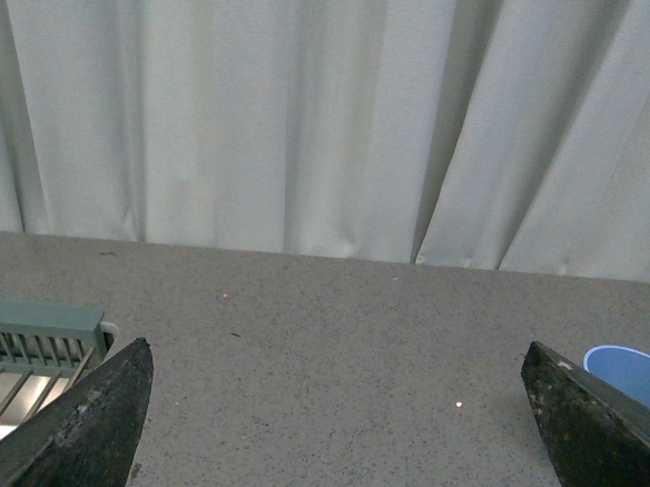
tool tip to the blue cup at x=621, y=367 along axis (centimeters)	21.7
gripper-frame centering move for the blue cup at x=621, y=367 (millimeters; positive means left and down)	(-281, 201)
